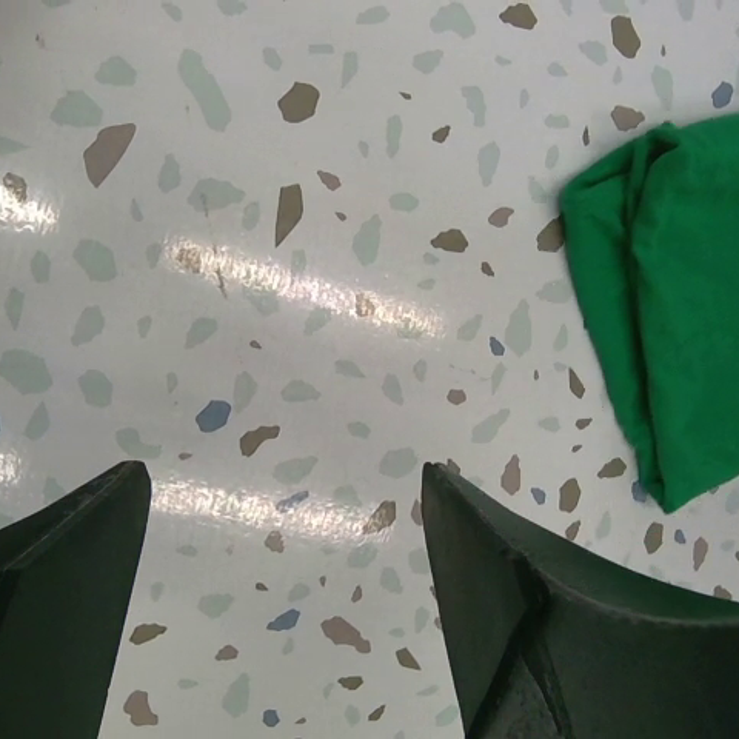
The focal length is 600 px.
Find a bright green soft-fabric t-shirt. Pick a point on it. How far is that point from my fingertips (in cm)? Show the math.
Where the fingertips would meet: pixel (283, 473), depth ≈ 14.8 cm
Bright green soft-fabric t-shirt: pixel (681, 224), depth ≈ 28.8 cm
Ahead = object depth - fingertip depth = 28.8 - 14.8 = 14.0 cm
Right of the fingertips ≈ 18.5 cm
Down from the fingertips ≈ -9.7 cm
Total distance = √(ahead² + right² + down²) = √(14.0² + 18.5² + (-9.7)²) = 25.1 cm
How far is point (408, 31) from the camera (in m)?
0.258
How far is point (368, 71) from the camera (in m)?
0.255
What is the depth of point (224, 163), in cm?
24.1
